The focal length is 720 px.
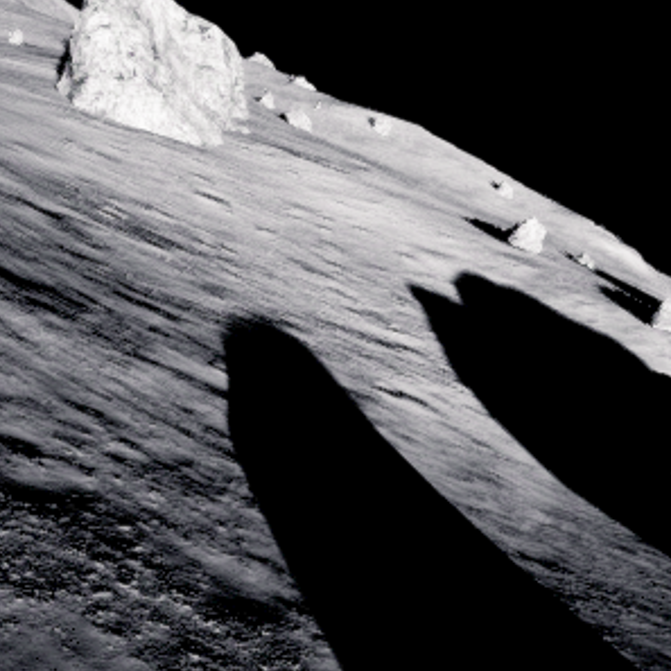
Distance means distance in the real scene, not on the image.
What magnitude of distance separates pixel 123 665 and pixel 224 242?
22.2 metres

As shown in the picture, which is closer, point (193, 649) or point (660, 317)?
point (193, 649)

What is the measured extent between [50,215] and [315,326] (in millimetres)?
8025

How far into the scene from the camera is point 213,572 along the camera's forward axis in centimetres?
647

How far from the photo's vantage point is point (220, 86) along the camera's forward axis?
47.2 meters

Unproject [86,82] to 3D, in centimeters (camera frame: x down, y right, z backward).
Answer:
(-1277, -1294, -3820)

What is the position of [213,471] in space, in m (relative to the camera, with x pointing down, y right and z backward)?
(1.78, -1.61, -9.15)

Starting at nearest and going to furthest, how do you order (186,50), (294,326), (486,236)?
(294,326) → (486,236) → (186,50)

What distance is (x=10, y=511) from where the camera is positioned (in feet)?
18.8

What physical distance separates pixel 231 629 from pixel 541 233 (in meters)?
39.5

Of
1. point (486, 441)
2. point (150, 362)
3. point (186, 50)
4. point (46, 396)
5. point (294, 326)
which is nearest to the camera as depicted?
point (46, 396)

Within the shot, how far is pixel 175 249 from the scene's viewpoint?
22.1m

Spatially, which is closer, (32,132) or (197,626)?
(197,626)

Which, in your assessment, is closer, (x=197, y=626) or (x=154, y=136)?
(x=197, y=626)

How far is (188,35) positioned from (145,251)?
113 feet

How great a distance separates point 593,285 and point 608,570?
29.8m

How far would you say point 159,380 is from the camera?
1176 centimetres

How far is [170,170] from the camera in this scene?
3233 centimetres

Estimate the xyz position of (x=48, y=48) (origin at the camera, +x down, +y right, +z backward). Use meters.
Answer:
(-22.74, -23.38, -59.92)

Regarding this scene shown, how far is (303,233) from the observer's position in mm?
32078

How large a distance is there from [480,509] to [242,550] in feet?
24.7

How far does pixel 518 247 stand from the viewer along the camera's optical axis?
4287 centimetres

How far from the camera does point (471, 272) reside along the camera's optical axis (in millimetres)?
36650
